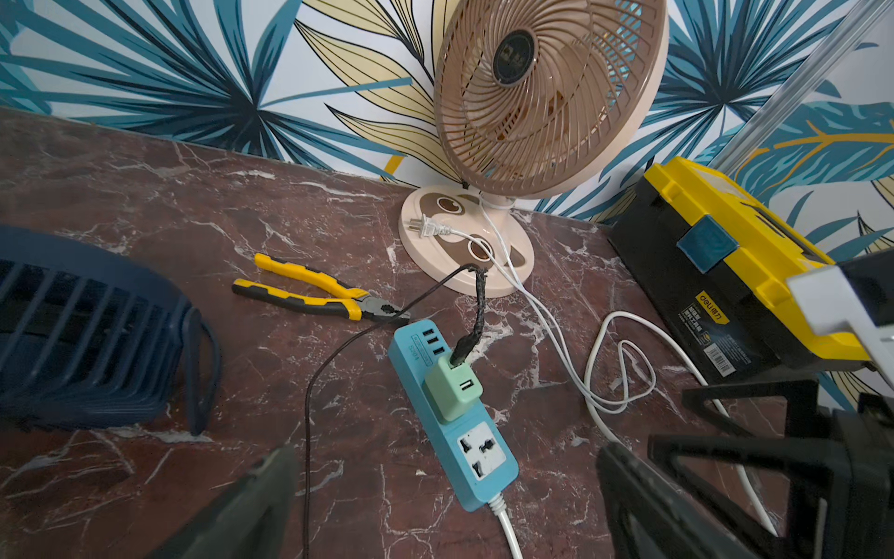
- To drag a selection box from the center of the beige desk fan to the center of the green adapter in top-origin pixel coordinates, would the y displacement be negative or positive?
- positive
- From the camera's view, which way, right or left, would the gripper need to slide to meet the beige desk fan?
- right
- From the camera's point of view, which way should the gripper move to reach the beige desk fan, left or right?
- right
